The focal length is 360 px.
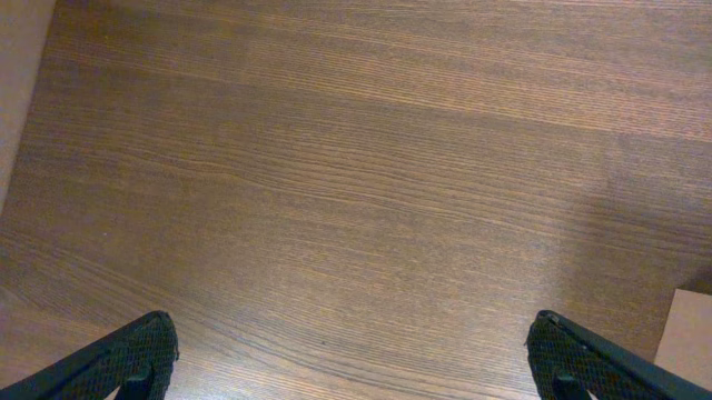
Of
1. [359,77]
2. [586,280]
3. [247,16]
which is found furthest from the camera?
[247,16]

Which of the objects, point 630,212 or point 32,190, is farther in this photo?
point 32,190

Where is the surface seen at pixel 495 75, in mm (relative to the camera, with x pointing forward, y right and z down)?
(341, 131, -120)

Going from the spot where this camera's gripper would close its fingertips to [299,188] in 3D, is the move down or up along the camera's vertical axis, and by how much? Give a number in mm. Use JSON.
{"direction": "up", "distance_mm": 46}

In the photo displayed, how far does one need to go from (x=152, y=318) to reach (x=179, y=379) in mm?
330

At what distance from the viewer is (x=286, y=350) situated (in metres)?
0.341

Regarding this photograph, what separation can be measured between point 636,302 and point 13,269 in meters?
0.620

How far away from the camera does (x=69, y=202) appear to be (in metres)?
0.389

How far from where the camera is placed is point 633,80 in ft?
1.062

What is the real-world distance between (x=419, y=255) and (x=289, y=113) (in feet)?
0.620

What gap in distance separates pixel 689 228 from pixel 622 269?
6.6 cm

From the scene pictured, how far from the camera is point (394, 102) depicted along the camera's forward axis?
35.1 centimetres

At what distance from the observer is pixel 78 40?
407 mm

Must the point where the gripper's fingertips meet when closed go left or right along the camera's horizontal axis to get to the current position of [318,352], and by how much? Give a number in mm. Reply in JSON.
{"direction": "left", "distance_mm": 36}

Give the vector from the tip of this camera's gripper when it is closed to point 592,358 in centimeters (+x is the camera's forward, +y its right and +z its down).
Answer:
(-2.4, 4.8, -0.2)

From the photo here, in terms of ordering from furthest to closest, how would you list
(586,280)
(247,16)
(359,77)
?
(247,16) → (359,77) → (586,280)

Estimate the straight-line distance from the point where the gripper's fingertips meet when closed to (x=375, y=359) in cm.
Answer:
26.1

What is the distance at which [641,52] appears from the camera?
32.5cm

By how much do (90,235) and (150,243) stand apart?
0.072 m

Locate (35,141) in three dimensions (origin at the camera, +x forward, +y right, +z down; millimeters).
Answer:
(402, -363, -67)

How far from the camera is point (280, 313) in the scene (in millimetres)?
346

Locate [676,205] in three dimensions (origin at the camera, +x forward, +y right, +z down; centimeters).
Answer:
(30.9, 27.6, 0.3)

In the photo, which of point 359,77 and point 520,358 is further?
point 359,77

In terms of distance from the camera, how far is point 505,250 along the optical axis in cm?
32.5

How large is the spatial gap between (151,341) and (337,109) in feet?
0.990

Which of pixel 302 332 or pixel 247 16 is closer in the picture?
pixel 302 332

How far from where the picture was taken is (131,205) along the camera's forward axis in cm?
37.8
